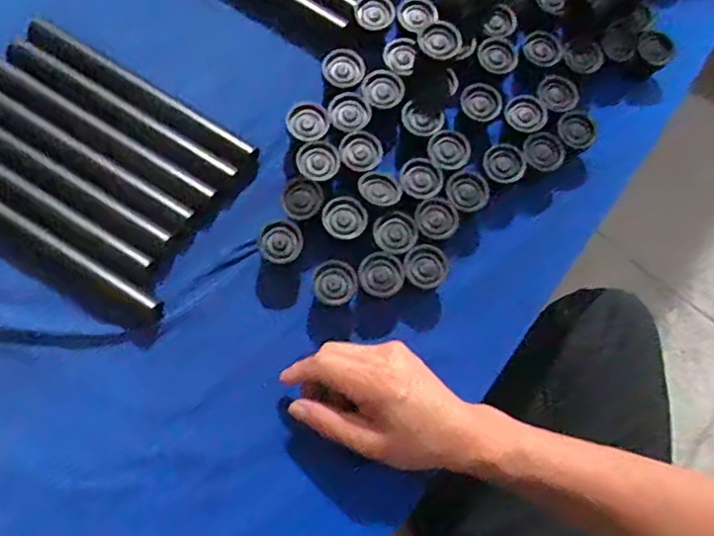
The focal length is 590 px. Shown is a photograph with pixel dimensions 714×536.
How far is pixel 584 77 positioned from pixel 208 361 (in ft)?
1.309

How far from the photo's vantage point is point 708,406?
1.238 metres

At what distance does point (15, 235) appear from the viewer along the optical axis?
0.444 m

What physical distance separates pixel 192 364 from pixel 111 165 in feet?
0.565

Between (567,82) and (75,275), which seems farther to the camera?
(567,82)

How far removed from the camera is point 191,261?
0.456 meters

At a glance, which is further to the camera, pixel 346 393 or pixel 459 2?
pixel 459 2

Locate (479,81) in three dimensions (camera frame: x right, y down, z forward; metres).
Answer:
(0.101, -0.155, 0.505)

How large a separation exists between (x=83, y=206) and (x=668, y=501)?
46.2 centimetres

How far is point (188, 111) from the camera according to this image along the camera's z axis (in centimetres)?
48.2

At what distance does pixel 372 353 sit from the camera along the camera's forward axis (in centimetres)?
40.4

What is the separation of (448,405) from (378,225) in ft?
0.485

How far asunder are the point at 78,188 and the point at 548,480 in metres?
0.408

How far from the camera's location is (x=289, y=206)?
46.2 centimetres

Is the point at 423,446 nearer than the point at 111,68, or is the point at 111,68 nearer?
the point at 423,446

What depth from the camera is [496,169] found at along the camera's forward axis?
489 mm

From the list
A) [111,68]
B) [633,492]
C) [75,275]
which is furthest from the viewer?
[111,68]

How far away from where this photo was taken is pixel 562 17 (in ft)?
1.703

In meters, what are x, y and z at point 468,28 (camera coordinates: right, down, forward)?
(0.094, -0.203, 0.515)

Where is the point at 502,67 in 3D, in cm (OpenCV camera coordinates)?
(12.2, -16.8, 51.2)

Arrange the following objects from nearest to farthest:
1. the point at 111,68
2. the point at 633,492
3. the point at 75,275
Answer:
the point at 633,492 < the point at 75,275 < the point at 111,68

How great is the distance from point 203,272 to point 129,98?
15.9 centimetres

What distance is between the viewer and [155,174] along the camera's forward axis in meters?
0.468
